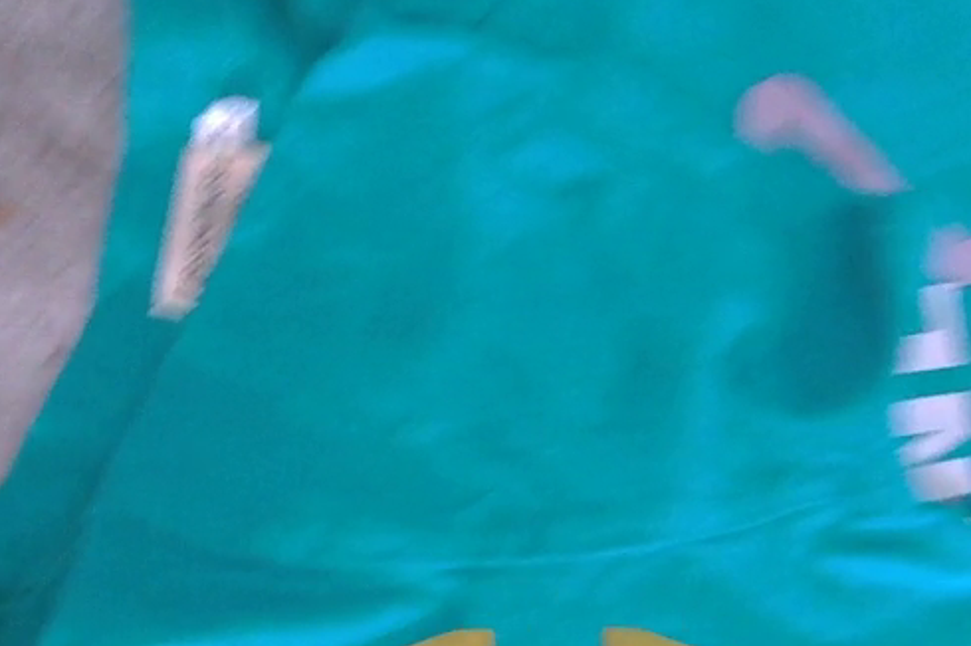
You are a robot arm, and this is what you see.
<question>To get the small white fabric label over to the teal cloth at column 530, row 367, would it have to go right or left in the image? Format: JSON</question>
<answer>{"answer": "right"}</answer>
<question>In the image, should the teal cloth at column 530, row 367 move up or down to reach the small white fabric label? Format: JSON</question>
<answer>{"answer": "up"}</answer>
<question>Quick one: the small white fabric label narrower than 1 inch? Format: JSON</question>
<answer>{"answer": true}</answer>
